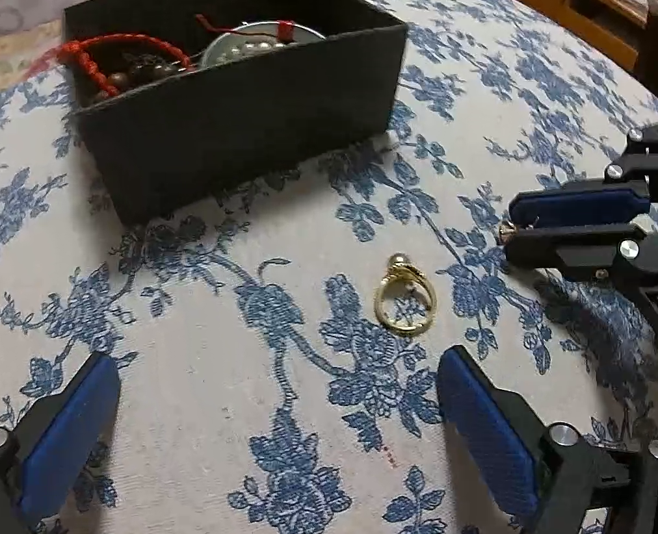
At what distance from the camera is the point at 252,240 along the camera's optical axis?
143mm

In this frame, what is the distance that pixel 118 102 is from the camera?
97 mm

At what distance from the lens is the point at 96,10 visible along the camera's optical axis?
0.503 ft

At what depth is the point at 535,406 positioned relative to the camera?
0.117 metres

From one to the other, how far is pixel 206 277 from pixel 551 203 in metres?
0.134

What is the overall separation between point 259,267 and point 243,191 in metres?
0.036

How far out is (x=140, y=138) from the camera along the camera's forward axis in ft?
0.363

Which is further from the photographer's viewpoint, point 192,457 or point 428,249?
point 428,249

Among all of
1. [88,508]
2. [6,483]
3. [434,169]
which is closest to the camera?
[6,483]

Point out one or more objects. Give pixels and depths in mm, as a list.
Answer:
- pearl (405, 296): 135 mm
- black open box (254, 117): 132 mm
- floral cloth (215, 416): 108 mm

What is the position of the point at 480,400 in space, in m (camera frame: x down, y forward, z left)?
(0.034, 0.092, -0.039)

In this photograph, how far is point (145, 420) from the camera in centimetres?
10.4

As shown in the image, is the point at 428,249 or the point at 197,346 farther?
the point at 428,249

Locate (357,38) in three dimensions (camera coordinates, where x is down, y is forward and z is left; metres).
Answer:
(-0.081, 0.126, -0.012)

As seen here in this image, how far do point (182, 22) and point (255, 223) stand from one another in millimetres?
144

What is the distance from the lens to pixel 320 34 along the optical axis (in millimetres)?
177

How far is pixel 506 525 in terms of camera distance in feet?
0.312

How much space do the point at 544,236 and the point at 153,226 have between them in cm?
14.6
